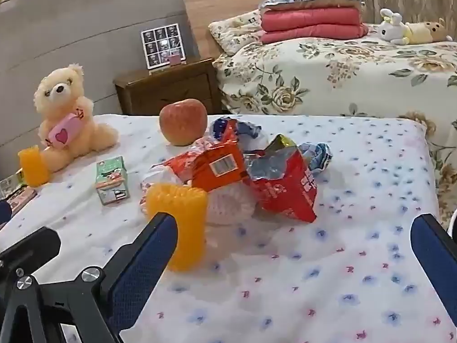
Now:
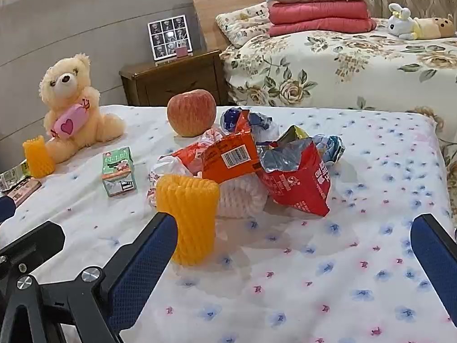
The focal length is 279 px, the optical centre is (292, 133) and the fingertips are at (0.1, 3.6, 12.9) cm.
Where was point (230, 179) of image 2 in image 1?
[218, 187]
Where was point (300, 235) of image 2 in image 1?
[288, 241]
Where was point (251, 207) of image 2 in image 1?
[240, 214]
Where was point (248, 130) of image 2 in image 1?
[235, 140]
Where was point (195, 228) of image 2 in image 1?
[184, 235]
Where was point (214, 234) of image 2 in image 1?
[203, 241]
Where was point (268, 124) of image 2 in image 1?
[257, 132]
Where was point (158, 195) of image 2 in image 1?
[149, 203]
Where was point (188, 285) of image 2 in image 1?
[179, 290]
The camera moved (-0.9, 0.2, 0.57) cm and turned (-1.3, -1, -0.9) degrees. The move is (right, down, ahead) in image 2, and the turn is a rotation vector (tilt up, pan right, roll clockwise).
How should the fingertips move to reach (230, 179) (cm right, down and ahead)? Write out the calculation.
In image 1: (218, 187)
Lens distortion: small
Corrected for the turn = (218, 187) rotated by (1.3, 1, 0.9) degrees = (223, 179)
Disparity in x = 223 - 230 = -7 px, too small to triangulate
Estimated depth ~ 26.9 cm
Right of the camera ~ -6.2 cm
Down from the camera ~ 4.5 cm
Offset = (right, down, depth) - fingertips = (-6.2, 4.5, 26.9) - (0.1, 3.6, 12.9) = (-6.3, 0.9, 14.0) cm
Between the fingers? no
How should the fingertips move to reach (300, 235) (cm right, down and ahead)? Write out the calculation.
In image 1: (288, 241)
Lens distortion: small
Corrected for the turn = (288, 241) rotated by (1.3, 1, 0.9) degrees = (291, 234)
Disparity in x = 291 - 300 = -9 px, too small to triangulate
Estimated depth ~ 25.3 cm
Right of the camera ~ 0.8 cm
Down from the camera ~ 9.6 cm
Offset = (right, down, depth) - fingertips = (0.8, 9.6, 25.3) - (0.1, 3.6, 12.9) = (0.7, 6.0, 12.4) cm
Between the fingers? no
